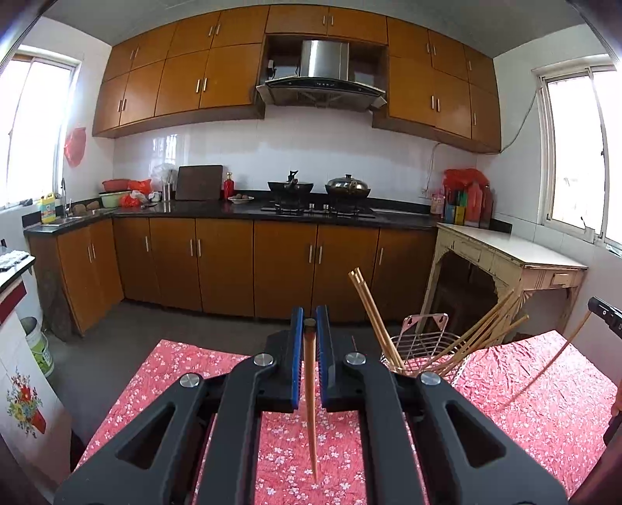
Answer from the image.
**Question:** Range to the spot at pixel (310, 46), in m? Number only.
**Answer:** 1.24

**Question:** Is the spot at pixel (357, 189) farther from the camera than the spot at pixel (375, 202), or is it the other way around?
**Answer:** spot at pixel (375, 202)

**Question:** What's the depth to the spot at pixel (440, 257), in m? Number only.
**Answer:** 1.33

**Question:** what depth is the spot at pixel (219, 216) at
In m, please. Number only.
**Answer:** 1.34

